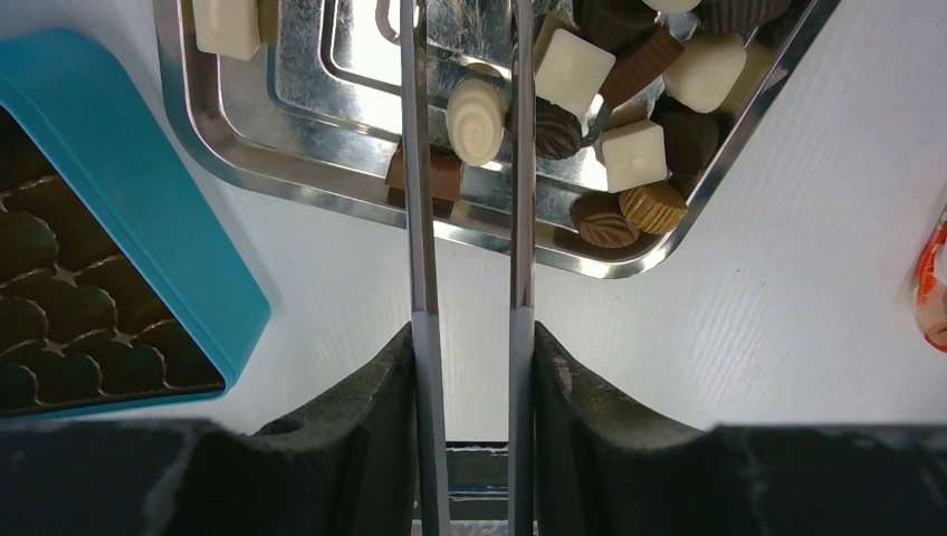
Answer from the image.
Compute the lateral displacement of the chocolate at x=603, y=228 from the center of the fingertips.
Answer:
right by 6.4 centimeters
Is the tray at x=284, y=116 on the gripper's right or left side?
Answer:
left
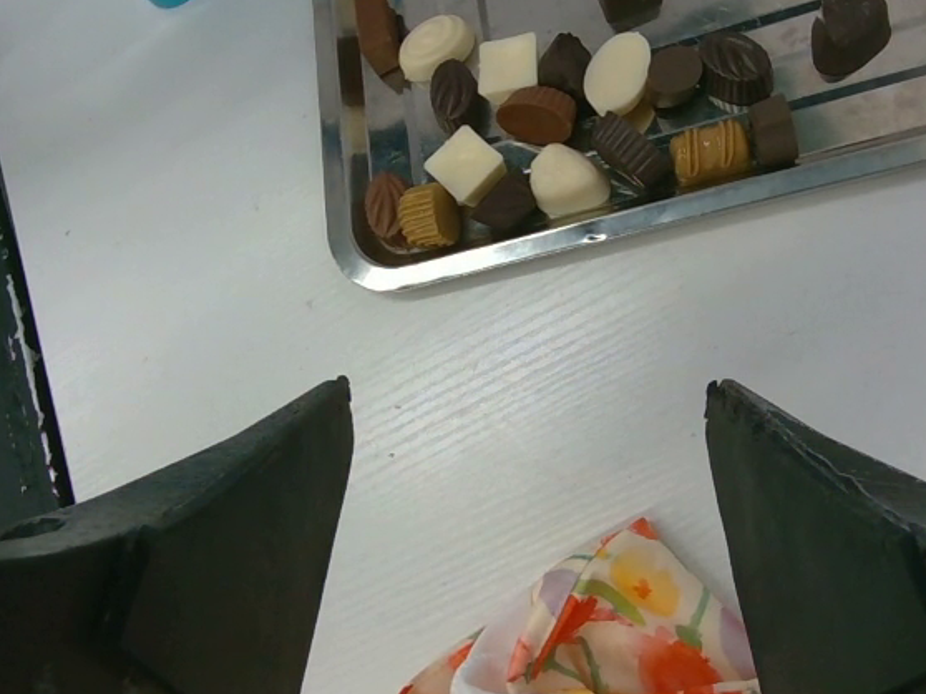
Compute the lateral displacement of the floral cloth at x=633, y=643 from the center of the fingertips.
Answer:
right by 3.7 centimeters
Is the chocolate at x=735, y=57 on the gripper's right or left side?
Answer:
right
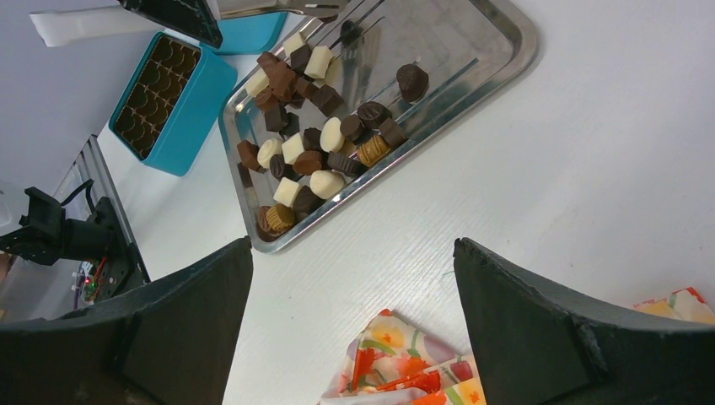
Compute the lateral displacement of the chocolate at x=413, y=78 from the center of the fingertips.
Answer:
right by 5.6 centimeters
Is the floral cloth at x=398, y=359 on the gripper's right or left side?
Answer:
right
